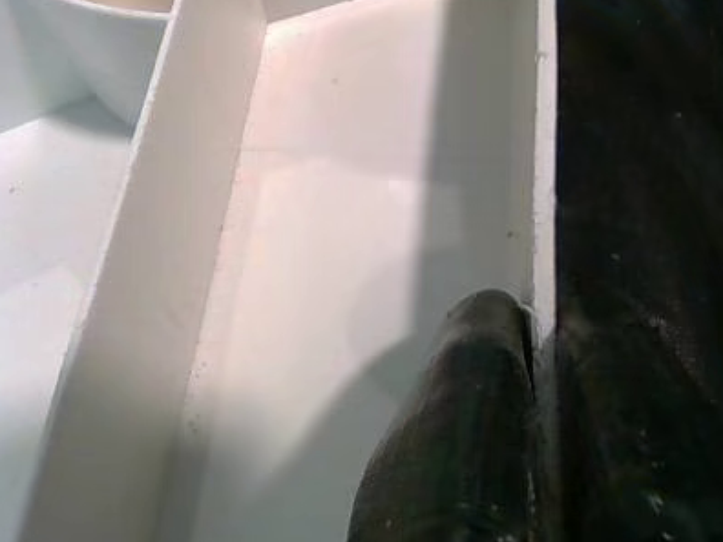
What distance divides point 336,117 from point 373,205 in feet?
0.086

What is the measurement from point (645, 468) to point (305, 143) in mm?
116

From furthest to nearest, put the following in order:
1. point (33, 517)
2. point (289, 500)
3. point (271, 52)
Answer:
1. point (271, 52)
2. point (289, 500)
3. point (33, 517)

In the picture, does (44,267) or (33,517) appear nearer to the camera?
(33,517)

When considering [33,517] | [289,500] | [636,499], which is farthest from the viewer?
[289,500]

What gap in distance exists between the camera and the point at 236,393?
0.133 meters

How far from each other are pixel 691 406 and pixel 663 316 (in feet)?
0.179

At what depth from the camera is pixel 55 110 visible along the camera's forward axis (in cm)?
18.1

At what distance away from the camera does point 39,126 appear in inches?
7.09

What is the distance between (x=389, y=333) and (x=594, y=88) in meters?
0.061

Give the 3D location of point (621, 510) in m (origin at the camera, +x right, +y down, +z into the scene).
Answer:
(0.021, 0.020, 0.060)

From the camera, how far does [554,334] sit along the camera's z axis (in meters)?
0.080

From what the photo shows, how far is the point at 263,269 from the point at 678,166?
8.0 cm

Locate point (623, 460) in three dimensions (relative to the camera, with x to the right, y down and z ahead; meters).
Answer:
(0.022, 0.016, 0.062)

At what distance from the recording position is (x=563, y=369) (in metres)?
0.074

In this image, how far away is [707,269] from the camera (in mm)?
120

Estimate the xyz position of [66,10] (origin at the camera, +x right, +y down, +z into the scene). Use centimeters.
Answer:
(-5.7, -5.1, 14.9)

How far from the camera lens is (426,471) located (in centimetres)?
6.2

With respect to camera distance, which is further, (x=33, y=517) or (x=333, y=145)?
(x=333, y=145)

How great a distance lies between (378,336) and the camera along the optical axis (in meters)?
0.134

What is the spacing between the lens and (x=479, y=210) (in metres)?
0.145

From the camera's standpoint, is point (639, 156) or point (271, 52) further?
point (271, 52)

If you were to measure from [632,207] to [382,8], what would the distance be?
3.43 inches
